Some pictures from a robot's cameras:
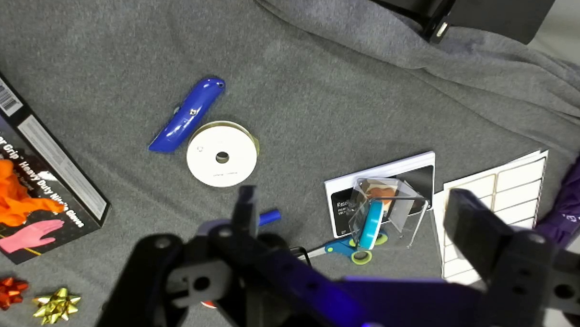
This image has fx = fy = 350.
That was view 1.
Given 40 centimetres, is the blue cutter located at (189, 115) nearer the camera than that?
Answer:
No.
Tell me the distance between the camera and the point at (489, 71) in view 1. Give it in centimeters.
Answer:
54.6
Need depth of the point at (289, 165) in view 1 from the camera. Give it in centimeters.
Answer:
57.4
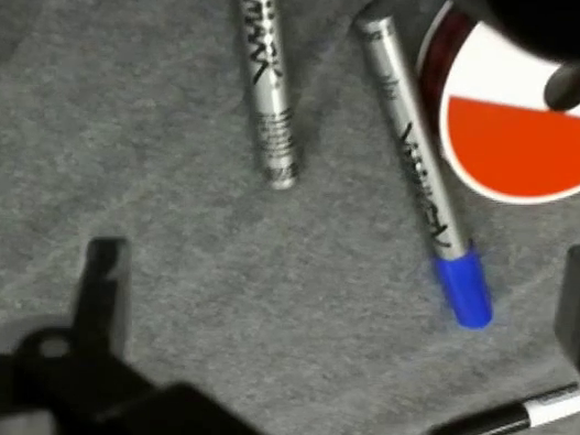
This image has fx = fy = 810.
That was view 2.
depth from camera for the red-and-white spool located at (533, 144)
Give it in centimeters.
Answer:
33.6
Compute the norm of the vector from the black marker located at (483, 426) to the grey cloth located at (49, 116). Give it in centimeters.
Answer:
29.4
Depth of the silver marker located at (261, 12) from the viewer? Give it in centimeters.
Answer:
28.4
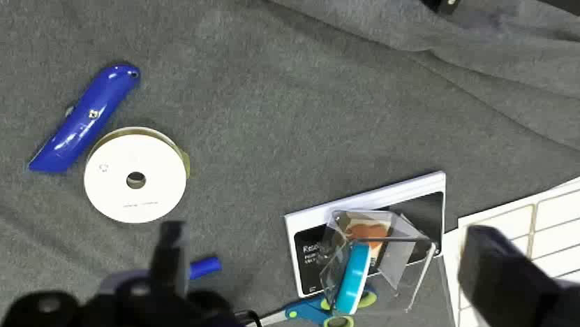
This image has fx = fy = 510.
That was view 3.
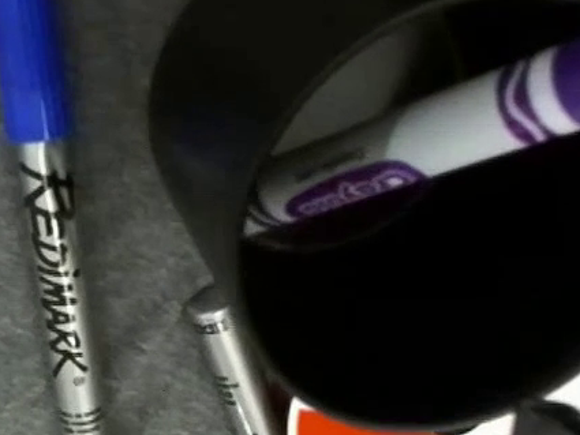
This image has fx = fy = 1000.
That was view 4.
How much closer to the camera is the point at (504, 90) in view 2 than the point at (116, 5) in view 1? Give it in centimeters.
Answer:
9.3
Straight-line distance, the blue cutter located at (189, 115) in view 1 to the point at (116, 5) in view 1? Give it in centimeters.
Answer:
15.4
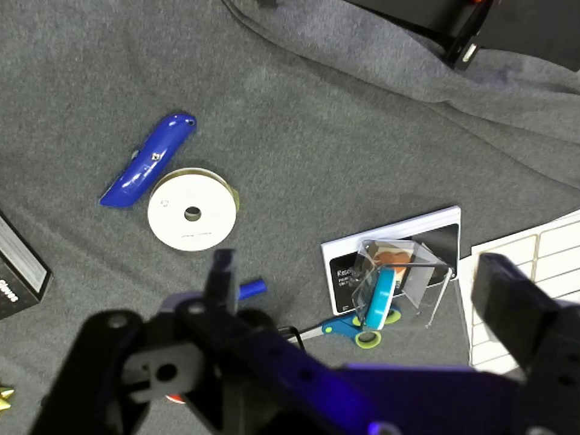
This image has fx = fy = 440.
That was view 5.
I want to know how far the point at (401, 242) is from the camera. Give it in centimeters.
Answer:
61.1
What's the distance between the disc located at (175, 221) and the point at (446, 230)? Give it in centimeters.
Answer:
37.7
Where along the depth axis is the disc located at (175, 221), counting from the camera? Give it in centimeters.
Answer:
51.6
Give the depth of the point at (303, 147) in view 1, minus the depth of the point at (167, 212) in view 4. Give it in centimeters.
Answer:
27.0
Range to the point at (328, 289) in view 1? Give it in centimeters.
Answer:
8.3
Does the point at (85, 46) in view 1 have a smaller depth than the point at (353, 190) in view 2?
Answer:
No.
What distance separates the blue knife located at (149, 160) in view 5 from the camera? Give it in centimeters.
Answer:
48.1
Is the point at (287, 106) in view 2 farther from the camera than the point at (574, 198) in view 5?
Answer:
No.
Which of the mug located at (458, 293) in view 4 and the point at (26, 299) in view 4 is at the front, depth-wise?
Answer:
mug located at (458, 293) in view 4
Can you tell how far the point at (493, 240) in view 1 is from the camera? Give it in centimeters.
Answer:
12.7
